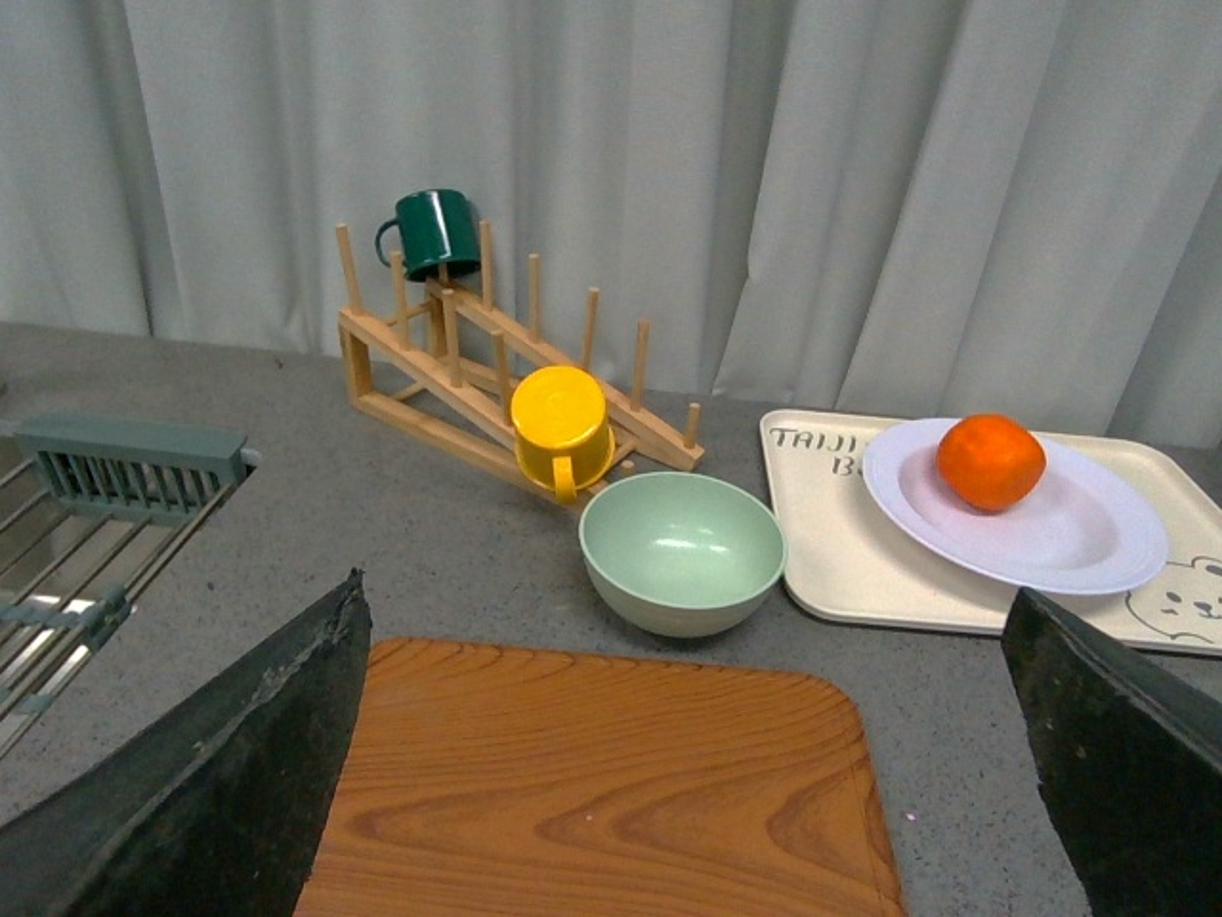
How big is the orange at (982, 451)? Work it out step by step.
Real size ≈ 7.8 cm
Opposite edges: (955, 425), (1027, 496)
Size in the image = √((1027 − 955)² + (496 − 425)²) = 101 px
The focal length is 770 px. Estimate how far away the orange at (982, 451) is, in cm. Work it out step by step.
Distance = focal length × real size ÷ size in the image = 770 × 7.8 ÷ 101 = 59.5 cm
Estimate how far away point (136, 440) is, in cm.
65.0
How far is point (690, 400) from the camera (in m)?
0.78
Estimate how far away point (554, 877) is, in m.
0.35
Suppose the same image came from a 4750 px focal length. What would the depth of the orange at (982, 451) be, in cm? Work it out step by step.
Distance = focal length × real size ÷ size in the image = 4750 × 7.8 ÷ 101 = 366.8 cm
